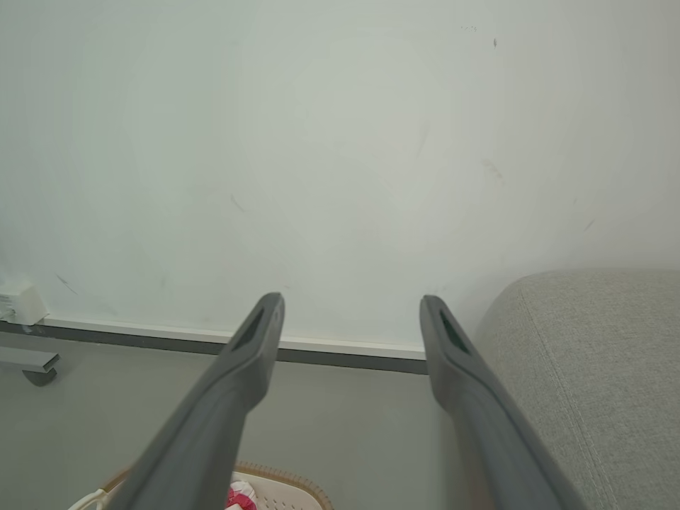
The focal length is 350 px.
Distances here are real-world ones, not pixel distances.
Question: How far is point 23,490 away from point 57,87? Round it.
Answer: 67 centimeters

Question: Please tell me the depth of point 25,467 as seen from the camera. Round it.
Answer: 57 centimeters

Question: I'd like the distance from the camera to point 23,490. Round it.
Answer: 53 centimeters

Question: What is the depth value of point 435,51? Round it.
Answer: 47 centimeters

Question: depth from camera for point 57,87
Round it.
Answer: 59 centimeters

